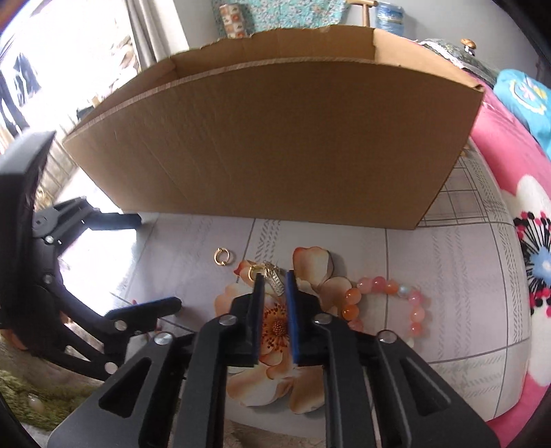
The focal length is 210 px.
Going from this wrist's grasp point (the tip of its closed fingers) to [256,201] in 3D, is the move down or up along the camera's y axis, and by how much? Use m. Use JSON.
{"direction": "up", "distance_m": 0.054}

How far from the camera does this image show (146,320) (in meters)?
0.104

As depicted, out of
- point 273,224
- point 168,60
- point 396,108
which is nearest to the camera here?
point 396,108

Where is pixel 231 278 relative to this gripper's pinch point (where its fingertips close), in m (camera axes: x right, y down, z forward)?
(-0.030, -0.002, 0.011)

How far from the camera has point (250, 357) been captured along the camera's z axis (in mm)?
66

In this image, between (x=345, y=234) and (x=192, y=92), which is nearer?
(x=192, y=92)

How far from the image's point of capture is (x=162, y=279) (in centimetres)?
14.9

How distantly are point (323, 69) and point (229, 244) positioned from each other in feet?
0.425

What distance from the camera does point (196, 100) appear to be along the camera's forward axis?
0.075 metres

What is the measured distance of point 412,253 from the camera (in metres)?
0.124

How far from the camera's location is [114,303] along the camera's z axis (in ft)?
0.468

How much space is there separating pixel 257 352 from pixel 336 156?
9.0cm

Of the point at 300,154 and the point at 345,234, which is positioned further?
the point at 345,234

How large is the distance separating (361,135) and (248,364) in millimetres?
102

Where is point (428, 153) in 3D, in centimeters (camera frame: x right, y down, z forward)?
(7.3, -3.5, 7.5)

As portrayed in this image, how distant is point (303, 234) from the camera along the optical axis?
0.489 feet

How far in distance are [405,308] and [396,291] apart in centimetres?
1.4

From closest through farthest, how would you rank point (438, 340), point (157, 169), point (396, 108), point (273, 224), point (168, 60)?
point (396, 108) < point (438, 340) < point (157, 169) < point (273, 224) < point (168, 60)

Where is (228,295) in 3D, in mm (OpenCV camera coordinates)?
(-30, 45, 135)

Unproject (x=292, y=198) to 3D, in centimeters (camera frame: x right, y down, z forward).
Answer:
(1.2, -1.8, 13.0)

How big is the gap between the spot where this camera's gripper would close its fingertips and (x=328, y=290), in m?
0.034

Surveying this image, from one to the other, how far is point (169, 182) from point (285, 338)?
0.130 m

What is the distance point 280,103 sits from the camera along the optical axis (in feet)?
0.239

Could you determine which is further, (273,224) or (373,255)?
(273,224)

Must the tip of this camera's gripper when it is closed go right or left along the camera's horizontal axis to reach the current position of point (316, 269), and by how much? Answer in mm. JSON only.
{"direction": "right", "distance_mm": 27}

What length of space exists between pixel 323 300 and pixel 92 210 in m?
0.207

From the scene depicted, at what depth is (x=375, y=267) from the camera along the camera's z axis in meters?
0.127
